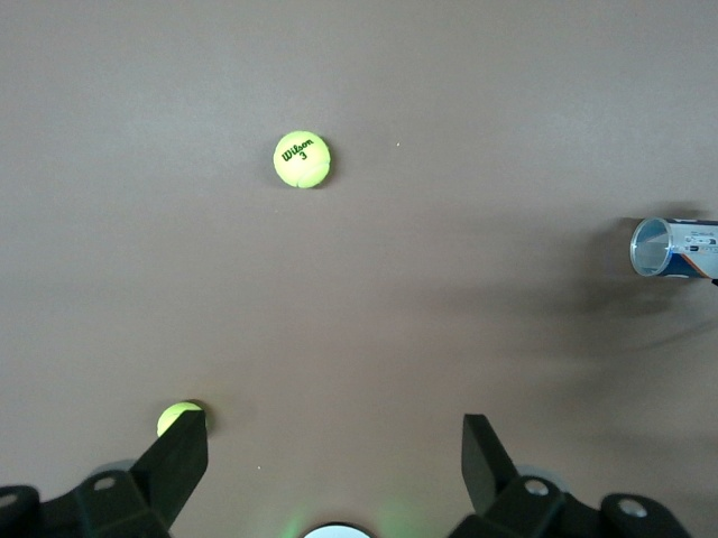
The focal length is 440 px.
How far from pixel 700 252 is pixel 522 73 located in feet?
1.01

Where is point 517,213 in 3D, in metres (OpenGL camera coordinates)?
(0.209, 0.081, -0.585)

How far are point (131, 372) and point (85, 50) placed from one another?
44.5 centimetres

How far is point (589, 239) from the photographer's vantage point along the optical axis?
59.1cm

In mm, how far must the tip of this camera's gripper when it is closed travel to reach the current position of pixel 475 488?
55

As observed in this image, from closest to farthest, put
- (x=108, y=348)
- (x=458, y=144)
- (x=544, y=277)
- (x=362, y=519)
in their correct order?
(x=458, y=144), (x=544, y=277), (x=108, y=348), (x=362, y=519)

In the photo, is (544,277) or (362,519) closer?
(544,277)

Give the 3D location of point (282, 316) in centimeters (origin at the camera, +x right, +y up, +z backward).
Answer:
(-11.5, -6.2, -62.5)

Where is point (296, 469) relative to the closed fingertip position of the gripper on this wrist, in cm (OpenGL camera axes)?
(-9.4, -24.6, -51.9)

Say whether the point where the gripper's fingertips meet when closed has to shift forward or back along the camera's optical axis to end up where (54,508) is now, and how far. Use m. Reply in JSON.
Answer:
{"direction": "back", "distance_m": 0.062}

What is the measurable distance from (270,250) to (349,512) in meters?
0.44

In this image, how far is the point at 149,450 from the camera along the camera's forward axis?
0.12 metres

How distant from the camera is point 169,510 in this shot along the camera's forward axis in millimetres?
129

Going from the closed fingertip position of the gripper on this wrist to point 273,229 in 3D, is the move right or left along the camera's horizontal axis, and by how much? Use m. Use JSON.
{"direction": "left", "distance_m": 0.112}

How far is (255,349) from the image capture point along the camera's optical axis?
638 millimetres

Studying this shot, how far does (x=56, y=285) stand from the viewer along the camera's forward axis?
24.48 inches

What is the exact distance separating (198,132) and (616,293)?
61.3 cm

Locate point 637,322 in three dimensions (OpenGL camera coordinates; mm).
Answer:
(393, -69, -617)

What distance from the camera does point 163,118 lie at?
56.6 cm

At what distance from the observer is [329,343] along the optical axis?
63.3 cm

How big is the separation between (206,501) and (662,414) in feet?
2.38

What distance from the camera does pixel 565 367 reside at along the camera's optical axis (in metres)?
0.63

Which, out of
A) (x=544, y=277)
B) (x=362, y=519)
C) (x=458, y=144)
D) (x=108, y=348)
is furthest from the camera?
(x=362, y=519)

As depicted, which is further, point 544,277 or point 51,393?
point 51,393

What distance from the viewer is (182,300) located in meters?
0.62

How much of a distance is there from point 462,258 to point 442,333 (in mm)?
113
